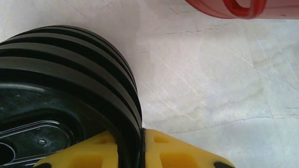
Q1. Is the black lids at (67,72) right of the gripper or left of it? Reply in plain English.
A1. Confirmed: left.

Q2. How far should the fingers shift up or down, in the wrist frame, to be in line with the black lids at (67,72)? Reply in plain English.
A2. Nudge it 1.5 inches up.

